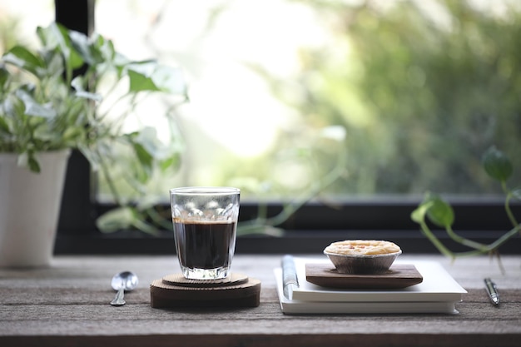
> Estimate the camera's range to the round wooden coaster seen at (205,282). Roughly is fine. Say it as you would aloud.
forty-one inches
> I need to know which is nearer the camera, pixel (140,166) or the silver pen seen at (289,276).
the silver pen seen at (289,276)
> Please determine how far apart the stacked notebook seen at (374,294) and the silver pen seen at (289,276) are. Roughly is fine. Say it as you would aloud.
four inches
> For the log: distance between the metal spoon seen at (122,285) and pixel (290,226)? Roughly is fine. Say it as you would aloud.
seventeen inches
